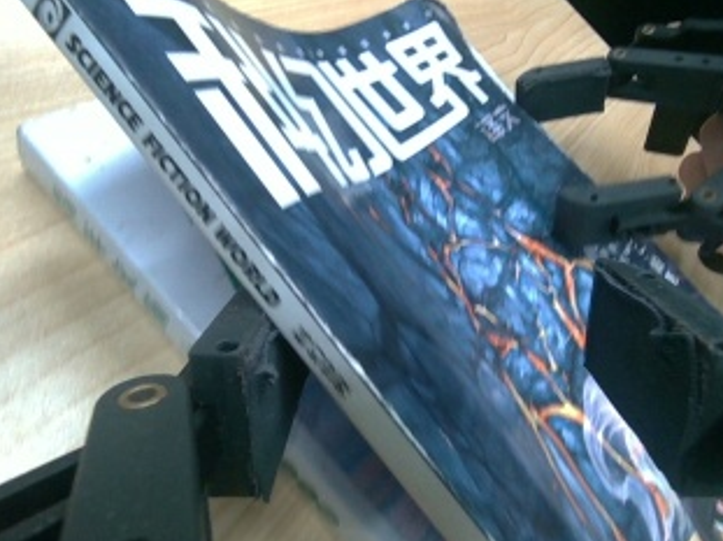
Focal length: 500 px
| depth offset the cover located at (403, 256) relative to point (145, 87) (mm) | 51 |
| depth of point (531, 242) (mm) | 177 |
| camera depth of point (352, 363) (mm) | 92 |
